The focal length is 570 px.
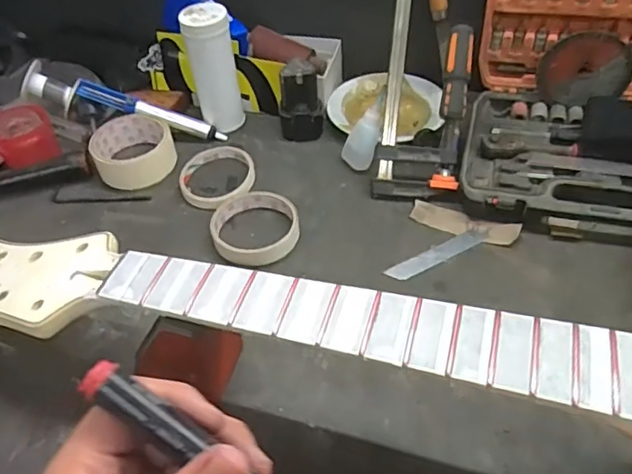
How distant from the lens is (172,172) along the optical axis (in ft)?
2.035

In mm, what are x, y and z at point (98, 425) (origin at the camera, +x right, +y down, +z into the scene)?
(-97, 84, 251)

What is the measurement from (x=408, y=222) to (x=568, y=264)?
0.143 m

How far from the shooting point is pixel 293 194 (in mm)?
587

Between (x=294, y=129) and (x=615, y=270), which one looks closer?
(x=615, y=270)

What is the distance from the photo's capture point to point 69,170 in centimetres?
61.9

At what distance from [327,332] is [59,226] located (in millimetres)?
365

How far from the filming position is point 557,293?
1.609 feet

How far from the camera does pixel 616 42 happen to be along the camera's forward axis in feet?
1.938

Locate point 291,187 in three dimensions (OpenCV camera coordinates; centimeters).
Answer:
(-2.6, -5.1, 59.6)

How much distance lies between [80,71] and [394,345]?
562mm

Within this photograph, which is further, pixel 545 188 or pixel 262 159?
pixel 262 159

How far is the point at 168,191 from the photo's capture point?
60.7cm

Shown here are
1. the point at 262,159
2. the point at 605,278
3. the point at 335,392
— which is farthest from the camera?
the point at 262,159

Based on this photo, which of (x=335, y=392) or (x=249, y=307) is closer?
(x=249, y=307)

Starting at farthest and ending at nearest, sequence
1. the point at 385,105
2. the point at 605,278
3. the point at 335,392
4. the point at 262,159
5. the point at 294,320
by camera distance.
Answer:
the point at 262,159, the point at 385,105, the point at 605,278, the point at 335,392, the point at 294,320

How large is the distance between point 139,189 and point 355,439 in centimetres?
35.6

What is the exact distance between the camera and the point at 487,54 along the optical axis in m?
0.638

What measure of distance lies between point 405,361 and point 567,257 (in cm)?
26.0

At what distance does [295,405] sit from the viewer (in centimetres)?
43.0

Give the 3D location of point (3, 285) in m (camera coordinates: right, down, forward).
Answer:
(-0.244, 0.038, 0.438)

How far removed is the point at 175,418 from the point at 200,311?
118mm

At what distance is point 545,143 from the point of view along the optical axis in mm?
591
